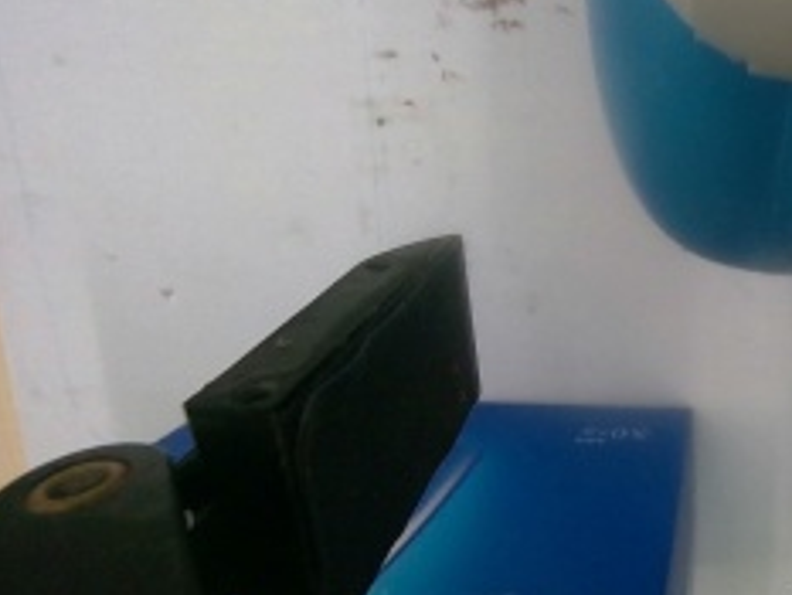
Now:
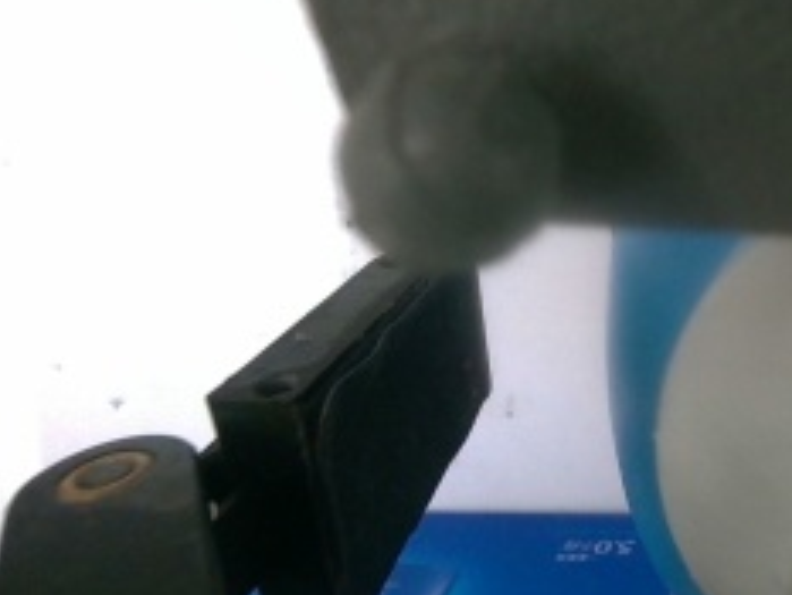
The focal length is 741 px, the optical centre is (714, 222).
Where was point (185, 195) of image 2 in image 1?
[223, 94]
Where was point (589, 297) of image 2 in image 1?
[608, 197]
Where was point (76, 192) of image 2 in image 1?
[122, 90]
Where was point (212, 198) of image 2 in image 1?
[248, 98]
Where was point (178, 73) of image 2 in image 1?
out of view
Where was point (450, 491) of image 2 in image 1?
hidden
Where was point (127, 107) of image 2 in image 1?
[167, 7]
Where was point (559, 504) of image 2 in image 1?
[578, 397]
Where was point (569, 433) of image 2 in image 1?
[588, 329]
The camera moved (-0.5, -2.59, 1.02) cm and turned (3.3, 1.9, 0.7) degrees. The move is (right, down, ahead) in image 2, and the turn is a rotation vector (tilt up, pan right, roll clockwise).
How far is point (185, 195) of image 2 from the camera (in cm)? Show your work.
Match in image 1: (223, 94)
Lens distortion: small
With the camera's turn undone = (223, 94) rotated by (-3.3, -1.9, -0.7) degrees = (190, 141)
Shift in y = 141 - 195 = -54 px
Pixels from centre = 141 - 222 = -81 px
Depth = (focal length · move down - pixels from centre · move ahead) / shift = (741 · (-2.59) - (-81) · 1.02) / (-54) = (-1919.19 - (-82.62)) / (-54) = -1836.57 / (-54) = 34.0 cm
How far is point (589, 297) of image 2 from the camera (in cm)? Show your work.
Match in image 1: (608, 197)
Lens distortion: small
With the camera's turn undone = (608, 197) rotated by (-3.3, -1.9, -0.7) degrees = (583, 241)
Shift in y = 241 - 297 = -56 px
Pixels from centre = 241 - 222 = 19 px
Depth = (focal length · move down - pixels from centre · move ahead) / shift = (741 · (-2.59) - 19 · 1.02) / (-56) = (-1919.19 - 19.38) / (-56) = -1938.57 / (-56) = 34.6 cm
